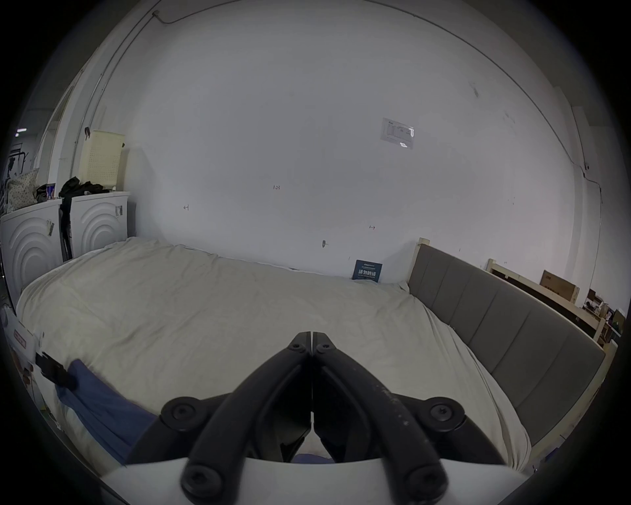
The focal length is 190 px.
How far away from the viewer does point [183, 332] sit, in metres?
Maybe 0.413 m.
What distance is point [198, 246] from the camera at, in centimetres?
Estimated at 114.5 cm.
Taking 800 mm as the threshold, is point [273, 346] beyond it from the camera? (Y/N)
N.
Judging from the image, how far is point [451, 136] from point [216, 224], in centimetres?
Estimated: 174.6 cm.
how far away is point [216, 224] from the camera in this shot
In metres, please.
1.109 m or so.
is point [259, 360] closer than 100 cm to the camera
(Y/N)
Y.
